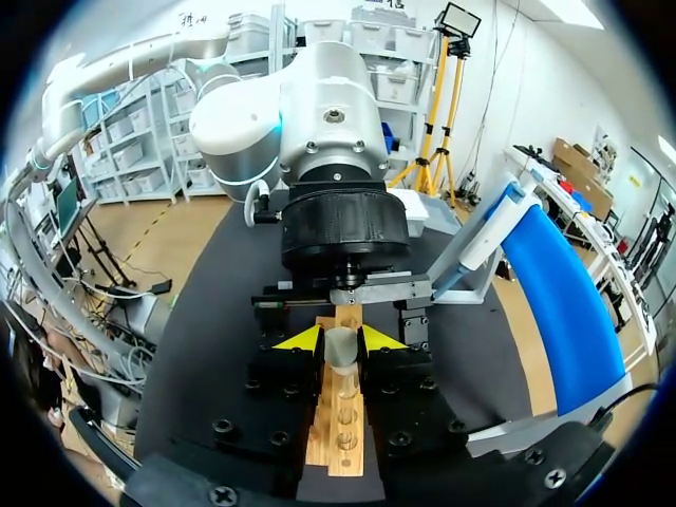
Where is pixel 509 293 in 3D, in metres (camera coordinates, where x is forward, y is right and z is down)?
(1.354, 1.304, 0.362)

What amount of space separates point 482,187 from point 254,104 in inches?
114.64

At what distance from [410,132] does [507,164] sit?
4.067 feet

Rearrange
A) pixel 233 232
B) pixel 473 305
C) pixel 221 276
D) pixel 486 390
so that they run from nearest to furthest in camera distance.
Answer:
pixel 486 390 → pixel 473 305 → pixel 221 276 → pixel 233 232

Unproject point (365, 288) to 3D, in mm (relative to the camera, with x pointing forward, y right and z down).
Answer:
(147, 16, 28)

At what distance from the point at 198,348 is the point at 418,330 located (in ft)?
1.183

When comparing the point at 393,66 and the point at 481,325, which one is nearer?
the point at 481,325

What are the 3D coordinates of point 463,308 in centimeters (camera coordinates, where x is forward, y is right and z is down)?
(38.4, 23.9, 12.3)

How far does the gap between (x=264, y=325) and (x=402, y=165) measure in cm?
225.1

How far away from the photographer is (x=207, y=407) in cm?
22.7

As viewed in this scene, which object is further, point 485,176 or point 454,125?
point 485,176

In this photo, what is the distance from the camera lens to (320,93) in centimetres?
15.7

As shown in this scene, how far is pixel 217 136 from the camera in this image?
171 millimetres

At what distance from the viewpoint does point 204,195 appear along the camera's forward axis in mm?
2107

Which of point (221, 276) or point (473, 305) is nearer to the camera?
point (473, 305)

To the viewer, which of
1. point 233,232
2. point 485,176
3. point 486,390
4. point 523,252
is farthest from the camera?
point 485,176

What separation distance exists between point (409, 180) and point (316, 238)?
86.30 inches

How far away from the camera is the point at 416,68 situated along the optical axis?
143.6cm

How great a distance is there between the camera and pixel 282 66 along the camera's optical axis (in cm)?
120.3

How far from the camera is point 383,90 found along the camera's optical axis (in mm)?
1291

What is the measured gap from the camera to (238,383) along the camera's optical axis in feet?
0.879

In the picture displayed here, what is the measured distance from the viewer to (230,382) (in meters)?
0.267

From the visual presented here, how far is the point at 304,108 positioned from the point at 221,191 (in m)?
2.215
